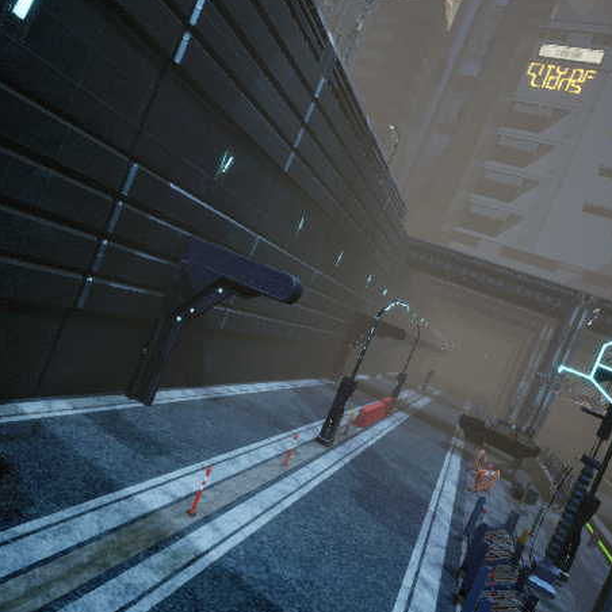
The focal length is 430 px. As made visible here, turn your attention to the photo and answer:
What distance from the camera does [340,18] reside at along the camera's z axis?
41.9 meters

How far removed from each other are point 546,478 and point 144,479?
21112 mm

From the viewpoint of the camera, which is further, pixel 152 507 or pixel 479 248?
pixel 479 248

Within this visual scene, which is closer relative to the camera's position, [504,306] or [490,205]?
[504,306]

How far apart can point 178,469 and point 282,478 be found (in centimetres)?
297

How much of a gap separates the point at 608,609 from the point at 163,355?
10763mm

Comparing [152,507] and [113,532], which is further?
[152,507]

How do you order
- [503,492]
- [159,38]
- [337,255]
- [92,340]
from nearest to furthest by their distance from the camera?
[159,38] → [92,340] → [503,492] → [337,255]

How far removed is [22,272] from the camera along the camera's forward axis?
27.6 ft

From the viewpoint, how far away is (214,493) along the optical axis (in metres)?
9.12

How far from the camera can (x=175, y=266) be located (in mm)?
12158

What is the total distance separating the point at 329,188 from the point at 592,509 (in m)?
14.4

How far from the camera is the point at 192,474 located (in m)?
9.57

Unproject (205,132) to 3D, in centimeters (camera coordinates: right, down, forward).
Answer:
(-270, -464, 1153)

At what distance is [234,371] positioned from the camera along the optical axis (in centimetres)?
1792

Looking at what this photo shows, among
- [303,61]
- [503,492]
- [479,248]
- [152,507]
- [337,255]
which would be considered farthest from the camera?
[479,248]

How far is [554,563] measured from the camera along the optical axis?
12205 mm

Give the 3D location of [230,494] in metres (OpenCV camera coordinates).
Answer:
(-1.63, 4.09, 9.34)

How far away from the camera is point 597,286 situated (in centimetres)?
6465

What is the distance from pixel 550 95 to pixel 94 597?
86.0 meters

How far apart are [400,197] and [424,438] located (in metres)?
16.0

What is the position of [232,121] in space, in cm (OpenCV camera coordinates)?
(-206, -514, 1204)

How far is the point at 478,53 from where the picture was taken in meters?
70.5
